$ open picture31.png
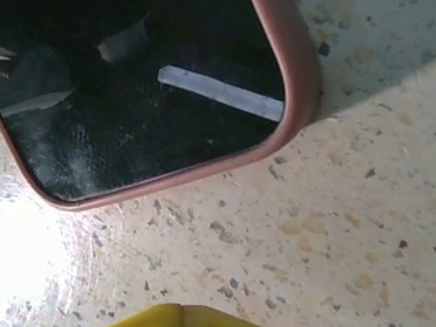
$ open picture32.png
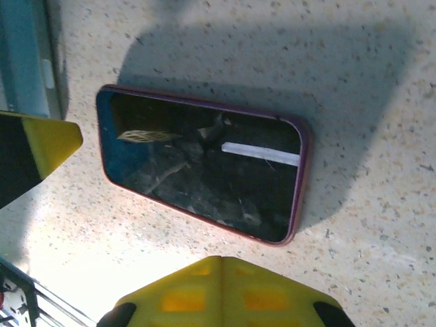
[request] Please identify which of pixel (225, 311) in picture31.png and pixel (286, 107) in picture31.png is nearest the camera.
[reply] Pixel (286, 107) in picture31.png is in front.
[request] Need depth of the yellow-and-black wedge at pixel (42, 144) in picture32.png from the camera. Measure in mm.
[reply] 156 mm from the camera.
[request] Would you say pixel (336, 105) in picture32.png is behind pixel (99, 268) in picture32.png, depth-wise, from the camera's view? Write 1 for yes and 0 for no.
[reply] 0
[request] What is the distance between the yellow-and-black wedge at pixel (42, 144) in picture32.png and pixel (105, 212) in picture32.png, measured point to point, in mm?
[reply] Around 107 mm, point to point.
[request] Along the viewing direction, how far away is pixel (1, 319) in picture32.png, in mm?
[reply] Somewhere near 434 mm.
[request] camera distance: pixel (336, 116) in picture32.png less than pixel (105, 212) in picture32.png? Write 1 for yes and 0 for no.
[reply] 1
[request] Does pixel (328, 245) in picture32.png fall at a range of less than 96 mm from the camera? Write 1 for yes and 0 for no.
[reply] 0
